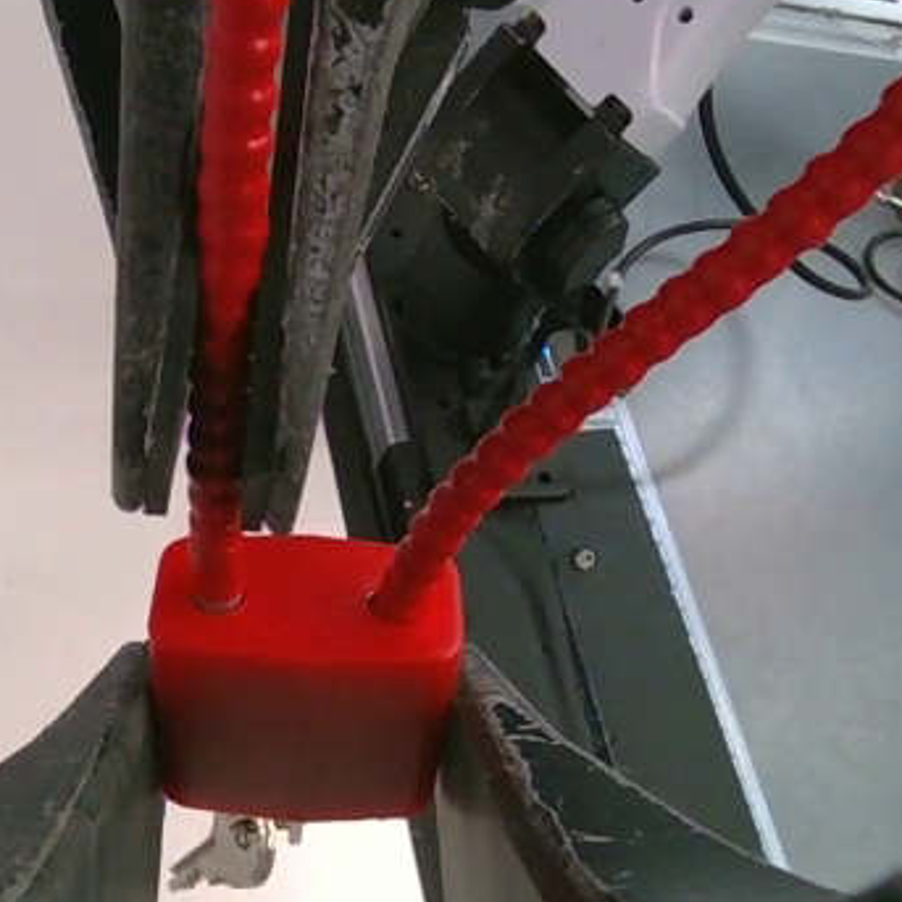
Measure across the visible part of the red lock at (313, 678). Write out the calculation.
Physical size ≈ 3.2 cm
Endpoints: (153, 678), (458, 678)
Size in pixels = 458 - 153 = 305 px
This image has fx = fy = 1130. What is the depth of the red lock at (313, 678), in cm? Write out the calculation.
Distance = focal length × physical size / size in pixels = 1130 × 3.2 / 305 = 11.9 cm
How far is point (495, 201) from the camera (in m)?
0.424
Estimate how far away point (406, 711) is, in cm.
12.0
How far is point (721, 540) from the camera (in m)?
0.531
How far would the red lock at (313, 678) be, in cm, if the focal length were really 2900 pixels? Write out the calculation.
Distance = focal length × physical size / size in pixels = 2900 × 3.2 / 305 = 30.4 cm
